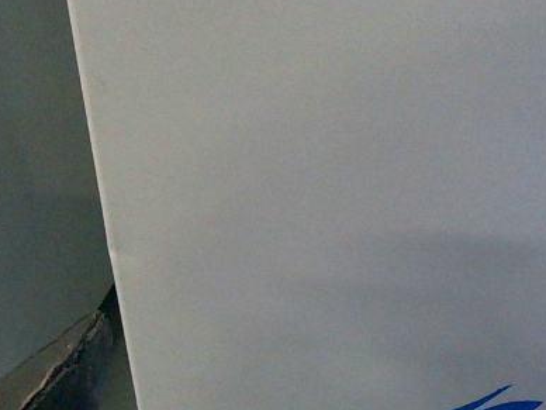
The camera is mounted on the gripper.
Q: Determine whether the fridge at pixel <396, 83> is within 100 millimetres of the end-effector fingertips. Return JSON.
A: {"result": true}
